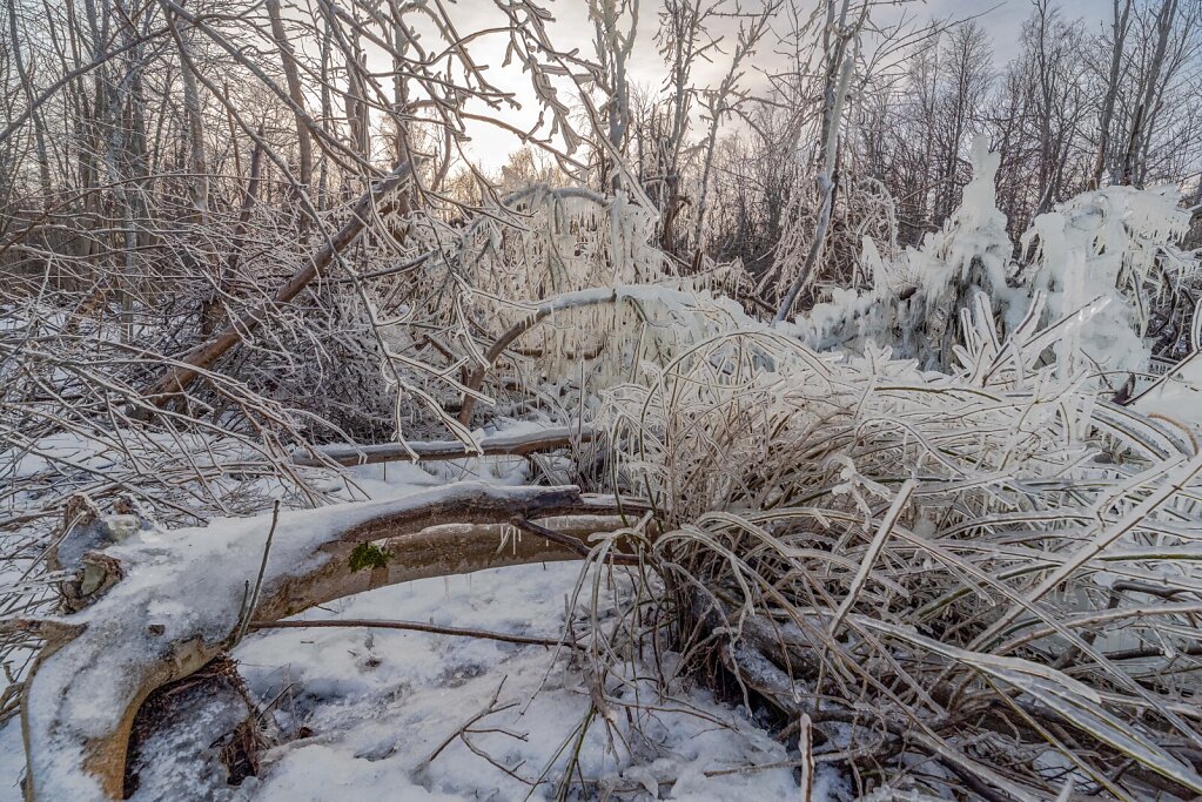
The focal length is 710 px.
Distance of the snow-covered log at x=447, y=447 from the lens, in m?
4.327 m
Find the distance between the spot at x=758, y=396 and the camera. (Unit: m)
2.614 m
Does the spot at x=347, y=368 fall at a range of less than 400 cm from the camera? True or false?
false
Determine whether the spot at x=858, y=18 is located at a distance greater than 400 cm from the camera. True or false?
true
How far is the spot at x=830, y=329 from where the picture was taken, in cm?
525.5 cm
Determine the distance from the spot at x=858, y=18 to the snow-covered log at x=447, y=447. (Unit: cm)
503.1 cm
